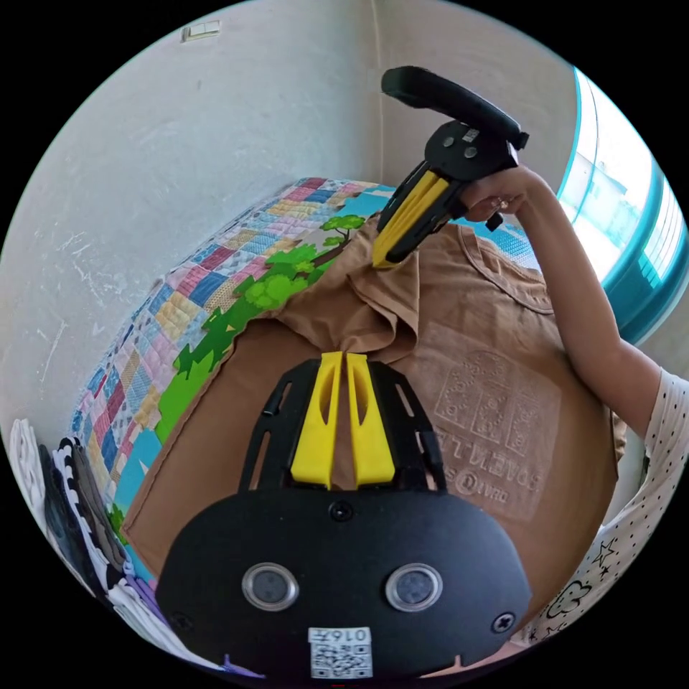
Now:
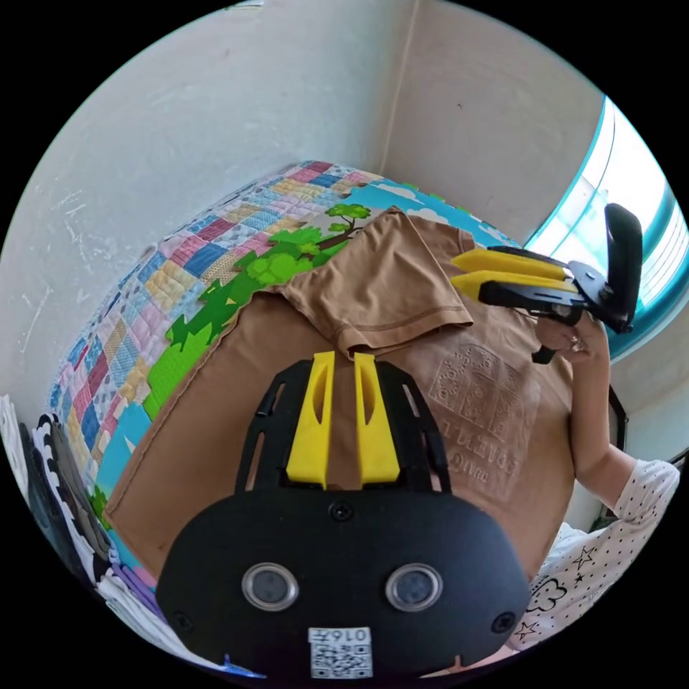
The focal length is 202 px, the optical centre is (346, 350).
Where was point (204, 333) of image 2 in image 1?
[207, 361]
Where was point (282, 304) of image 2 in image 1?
[276, 327]
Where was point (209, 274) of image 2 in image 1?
[212, 302]
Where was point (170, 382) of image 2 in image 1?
[177, 408]
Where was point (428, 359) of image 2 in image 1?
[433, 372]
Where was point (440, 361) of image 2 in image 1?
[446, 373]
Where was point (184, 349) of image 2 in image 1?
[189, 377]
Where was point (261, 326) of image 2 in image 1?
[257, 350]
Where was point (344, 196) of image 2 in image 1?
[338, 208]
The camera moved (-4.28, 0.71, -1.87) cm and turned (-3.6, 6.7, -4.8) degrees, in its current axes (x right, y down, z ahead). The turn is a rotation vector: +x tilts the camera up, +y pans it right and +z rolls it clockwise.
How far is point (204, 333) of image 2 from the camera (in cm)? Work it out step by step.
In image 1: (207, 361)
Lens distortion: too large to triangulate
Depth ≈ 32.4 cm
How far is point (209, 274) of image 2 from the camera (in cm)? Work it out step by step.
In image 1: (212, 302)
Lens distortion: too large to triangulate
Depth ≈ 39.0 cm
